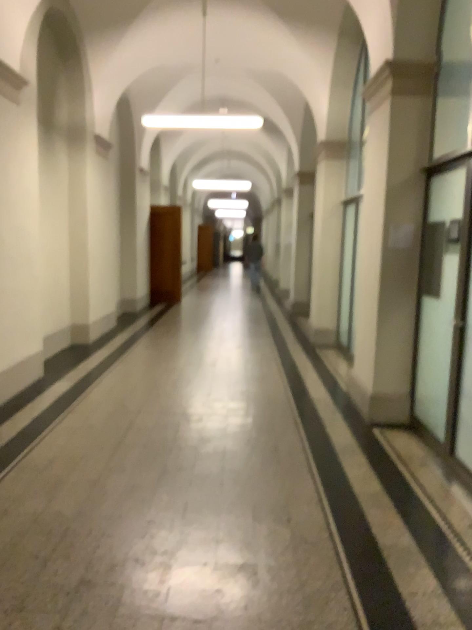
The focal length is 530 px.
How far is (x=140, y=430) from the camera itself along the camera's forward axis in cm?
426

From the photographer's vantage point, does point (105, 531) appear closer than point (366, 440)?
Yes

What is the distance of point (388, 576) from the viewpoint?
250 cm

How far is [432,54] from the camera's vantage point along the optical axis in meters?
4.36

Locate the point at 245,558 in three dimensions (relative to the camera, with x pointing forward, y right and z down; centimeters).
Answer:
(261, 4, 120)

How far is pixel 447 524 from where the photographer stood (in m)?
2.98

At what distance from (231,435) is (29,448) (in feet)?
4.93

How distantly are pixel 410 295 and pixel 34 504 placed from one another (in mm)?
3299

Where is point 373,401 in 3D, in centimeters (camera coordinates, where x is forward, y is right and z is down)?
(469, 120, 77)

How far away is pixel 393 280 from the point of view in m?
4.59

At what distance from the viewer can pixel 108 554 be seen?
8.62ft

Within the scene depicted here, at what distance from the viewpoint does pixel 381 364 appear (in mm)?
4684

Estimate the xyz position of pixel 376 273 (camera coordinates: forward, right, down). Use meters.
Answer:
(4.75, 1.24, -0.36)

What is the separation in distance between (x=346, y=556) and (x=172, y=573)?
86cm

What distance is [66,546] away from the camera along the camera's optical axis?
105 inches

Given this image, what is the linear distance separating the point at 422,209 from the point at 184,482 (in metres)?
3.05

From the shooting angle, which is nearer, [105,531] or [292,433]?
[105,531]

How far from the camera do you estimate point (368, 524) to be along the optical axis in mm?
2951

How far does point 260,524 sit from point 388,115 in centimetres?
340

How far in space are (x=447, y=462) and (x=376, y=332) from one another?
1.32m
